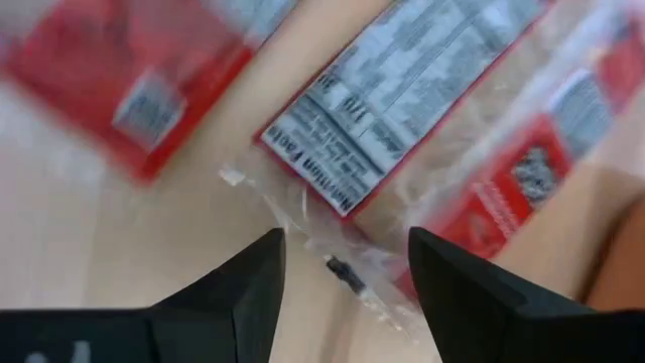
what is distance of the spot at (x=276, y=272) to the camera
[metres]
0.089 m
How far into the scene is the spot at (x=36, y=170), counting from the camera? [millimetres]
91 mm
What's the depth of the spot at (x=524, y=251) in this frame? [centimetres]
15.9 cm
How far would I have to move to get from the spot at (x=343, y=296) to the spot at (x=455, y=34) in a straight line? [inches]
4.1 in
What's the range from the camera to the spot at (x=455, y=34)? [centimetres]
11.3 cm
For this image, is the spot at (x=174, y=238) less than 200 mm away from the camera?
yes
